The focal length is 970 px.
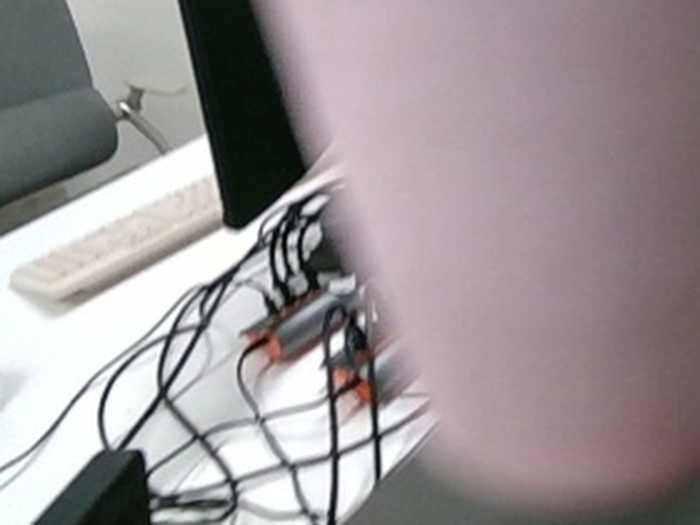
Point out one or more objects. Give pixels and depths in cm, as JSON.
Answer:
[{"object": "cup", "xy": [553, 206], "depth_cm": 15.3}]

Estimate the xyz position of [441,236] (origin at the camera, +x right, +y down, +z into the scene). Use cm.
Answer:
(1.6, -0.5, 16.3)

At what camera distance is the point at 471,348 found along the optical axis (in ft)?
0.58

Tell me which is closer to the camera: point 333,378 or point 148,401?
point 333,378

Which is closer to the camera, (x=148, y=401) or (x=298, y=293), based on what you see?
(x=148, y=401)

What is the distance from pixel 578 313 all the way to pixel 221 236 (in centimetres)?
96.6

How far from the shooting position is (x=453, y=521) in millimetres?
654

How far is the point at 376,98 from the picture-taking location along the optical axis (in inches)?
5.98

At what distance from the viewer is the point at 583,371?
17.0cm

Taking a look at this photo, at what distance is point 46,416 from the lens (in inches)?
34.68

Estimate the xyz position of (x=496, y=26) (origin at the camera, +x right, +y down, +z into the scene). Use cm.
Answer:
(2.1, -3.4, 13.7)

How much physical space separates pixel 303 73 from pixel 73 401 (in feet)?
2.53

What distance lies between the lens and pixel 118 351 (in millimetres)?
949

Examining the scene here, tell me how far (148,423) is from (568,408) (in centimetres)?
69.3

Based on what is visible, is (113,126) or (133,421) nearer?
(133,421)

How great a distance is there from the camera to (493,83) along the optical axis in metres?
0.14

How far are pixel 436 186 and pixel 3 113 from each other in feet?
6.95

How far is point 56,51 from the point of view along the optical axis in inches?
85.90
